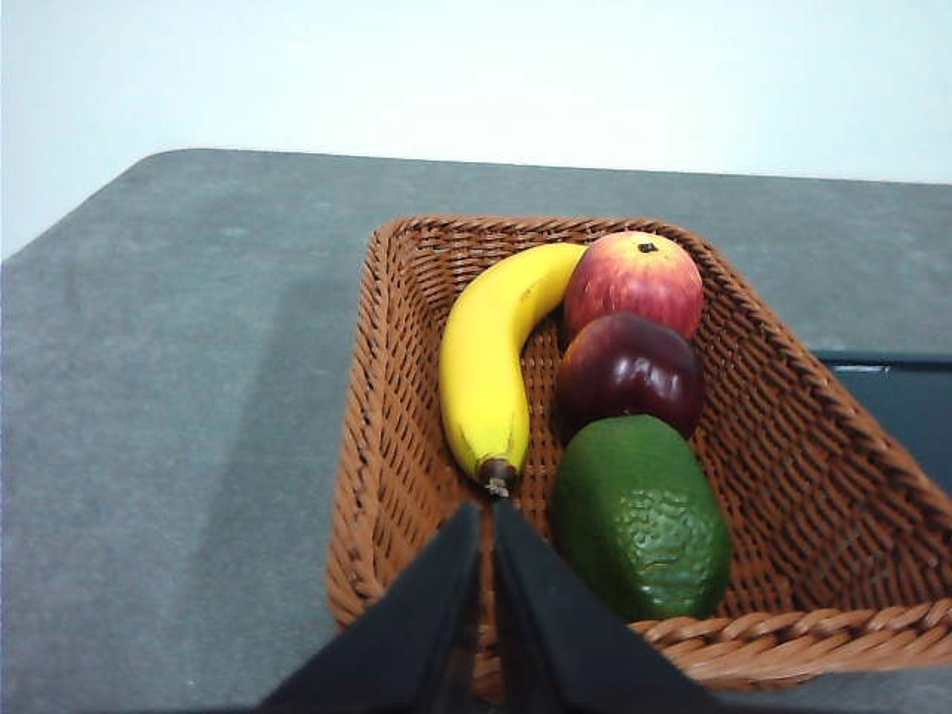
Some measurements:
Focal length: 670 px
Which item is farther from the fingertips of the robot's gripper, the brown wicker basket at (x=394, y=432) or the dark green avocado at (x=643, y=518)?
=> brown wicker basket
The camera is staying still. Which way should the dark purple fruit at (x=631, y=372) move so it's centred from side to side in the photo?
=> left
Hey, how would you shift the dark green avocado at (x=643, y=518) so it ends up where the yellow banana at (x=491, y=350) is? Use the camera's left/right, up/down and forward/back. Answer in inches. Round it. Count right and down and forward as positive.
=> [-2, -2, 4]
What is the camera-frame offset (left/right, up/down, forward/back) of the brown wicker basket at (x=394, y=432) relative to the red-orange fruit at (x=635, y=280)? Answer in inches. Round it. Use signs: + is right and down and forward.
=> [-4, 3, -3]
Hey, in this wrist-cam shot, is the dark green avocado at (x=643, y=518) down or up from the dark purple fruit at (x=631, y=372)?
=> down
